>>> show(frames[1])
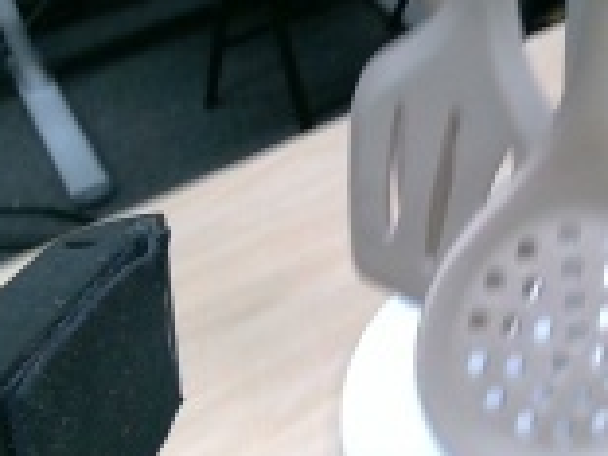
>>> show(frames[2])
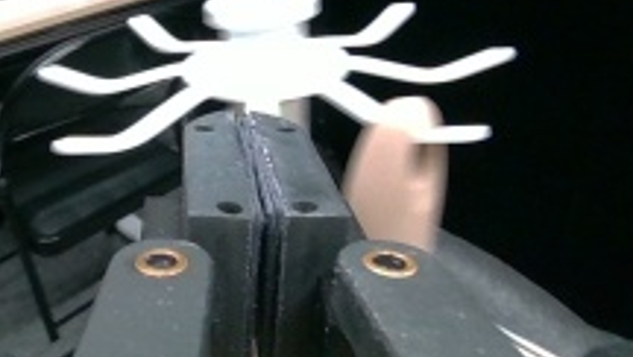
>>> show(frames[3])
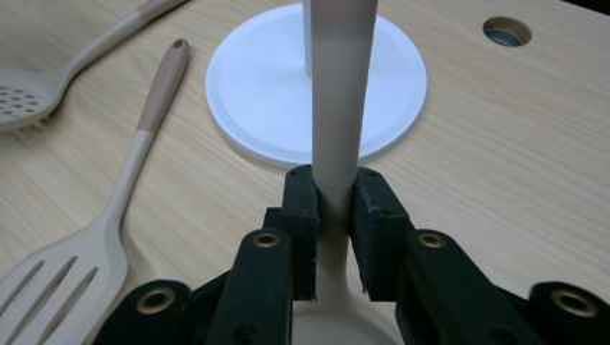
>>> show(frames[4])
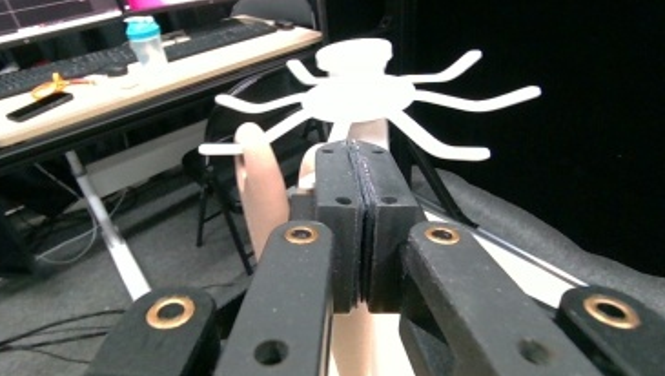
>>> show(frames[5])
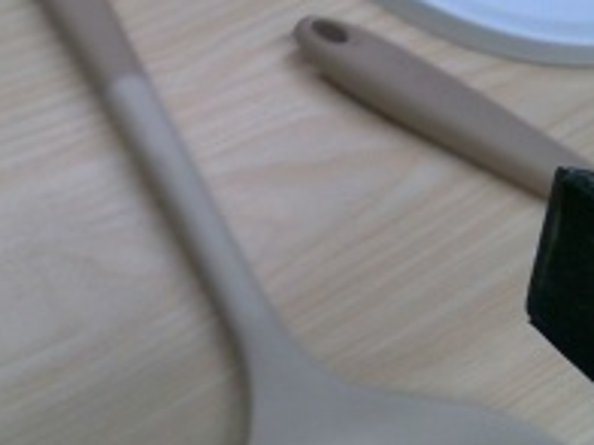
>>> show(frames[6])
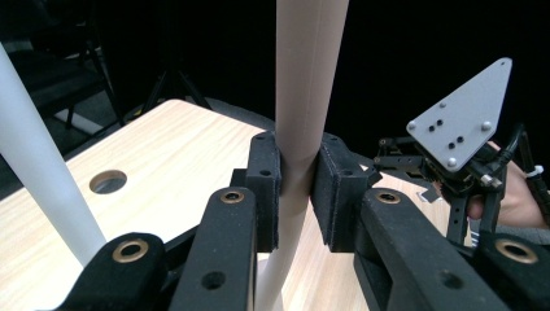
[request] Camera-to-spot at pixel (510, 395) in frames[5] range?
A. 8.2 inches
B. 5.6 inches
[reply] A. 8.2 inches
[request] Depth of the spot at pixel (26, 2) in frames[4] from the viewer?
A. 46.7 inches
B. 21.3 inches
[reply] A. 46.7 inches
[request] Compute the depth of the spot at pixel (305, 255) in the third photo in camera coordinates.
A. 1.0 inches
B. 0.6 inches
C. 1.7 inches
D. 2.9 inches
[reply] D. 2.9 inches
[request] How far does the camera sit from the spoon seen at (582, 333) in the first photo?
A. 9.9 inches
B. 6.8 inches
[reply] A. 9.9 inches
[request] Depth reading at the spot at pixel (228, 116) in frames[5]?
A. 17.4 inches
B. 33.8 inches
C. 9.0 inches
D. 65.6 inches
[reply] C. 9.0 inches
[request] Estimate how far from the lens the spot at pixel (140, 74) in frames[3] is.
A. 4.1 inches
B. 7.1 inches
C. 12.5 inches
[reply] C. 12.5 inches
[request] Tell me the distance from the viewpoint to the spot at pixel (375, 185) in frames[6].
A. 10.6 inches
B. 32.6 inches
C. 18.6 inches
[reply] C. 18.6 inches
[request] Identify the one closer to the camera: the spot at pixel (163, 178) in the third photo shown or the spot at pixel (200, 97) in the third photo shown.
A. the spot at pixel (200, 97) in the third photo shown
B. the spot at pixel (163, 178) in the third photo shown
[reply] B. the spot at pixel (163, 178) in the third photo shown
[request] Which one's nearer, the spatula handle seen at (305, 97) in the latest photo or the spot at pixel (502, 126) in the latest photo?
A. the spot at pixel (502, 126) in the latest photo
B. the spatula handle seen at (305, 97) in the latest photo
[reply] B. the spatula handle seen at (305, 97) in the latest photo
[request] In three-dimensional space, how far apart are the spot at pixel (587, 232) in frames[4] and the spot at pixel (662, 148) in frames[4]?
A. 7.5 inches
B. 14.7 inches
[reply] B. 14.7 inches
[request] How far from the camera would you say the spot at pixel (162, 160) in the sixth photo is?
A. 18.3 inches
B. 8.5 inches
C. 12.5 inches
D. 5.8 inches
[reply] A. 18.3 inches
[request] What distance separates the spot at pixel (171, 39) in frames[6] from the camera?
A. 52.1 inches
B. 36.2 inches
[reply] A. 52.1 inches
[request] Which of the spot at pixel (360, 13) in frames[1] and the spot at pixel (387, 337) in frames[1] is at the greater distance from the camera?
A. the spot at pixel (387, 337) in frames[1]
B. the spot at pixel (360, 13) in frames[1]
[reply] B. the spot at pixel (360, 13) in frames[1]
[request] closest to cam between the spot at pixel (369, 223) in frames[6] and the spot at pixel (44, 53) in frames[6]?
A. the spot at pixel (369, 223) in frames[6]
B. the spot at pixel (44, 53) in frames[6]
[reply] A. the spot at pixel (369, 223) in frames[6]
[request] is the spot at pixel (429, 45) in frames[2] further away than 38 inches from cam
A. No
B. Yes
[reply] B. Yes
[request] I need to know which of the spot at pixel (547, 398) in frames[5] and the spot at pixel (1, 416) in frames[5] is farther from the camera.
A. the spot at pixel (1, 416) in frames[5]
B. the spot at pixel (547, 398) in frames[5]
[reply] B. the spot at pixel (547, 398) in frames[5]
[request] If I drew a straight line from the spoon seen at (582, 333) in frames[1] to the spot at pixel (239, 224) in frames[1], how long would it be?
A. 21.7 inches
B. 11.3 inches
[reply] B. 11.3 inches
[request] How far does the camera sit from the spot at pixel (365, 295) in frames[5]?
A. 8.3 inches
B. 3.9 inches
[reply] A. 8.3 inches
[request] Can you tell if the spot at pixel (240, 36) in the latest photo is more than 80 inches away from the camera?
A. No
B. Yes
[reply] A. No
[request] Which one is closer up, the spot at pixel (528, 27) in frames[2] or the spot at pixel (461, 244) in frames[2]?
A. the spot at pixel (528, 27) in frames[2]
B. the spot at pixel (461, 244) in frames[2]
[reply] A. the spot at pixel (528, 27) in frames[2]
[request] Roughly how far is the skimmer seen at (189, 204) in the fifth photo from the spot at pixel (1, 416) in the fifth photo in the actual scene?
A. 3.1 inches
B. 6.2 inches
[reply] A. 3.1 inches
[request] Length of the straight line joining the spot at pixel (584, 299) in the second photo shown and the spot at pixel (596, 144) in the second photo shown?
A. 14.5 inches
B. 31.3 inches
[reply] A. 14.5 inches
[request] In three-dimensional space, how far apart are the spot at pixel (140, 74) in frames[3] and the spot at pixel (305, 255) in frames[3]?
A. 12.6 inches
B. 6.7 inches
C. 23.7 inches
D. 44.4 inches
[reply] A. 12.6 inches
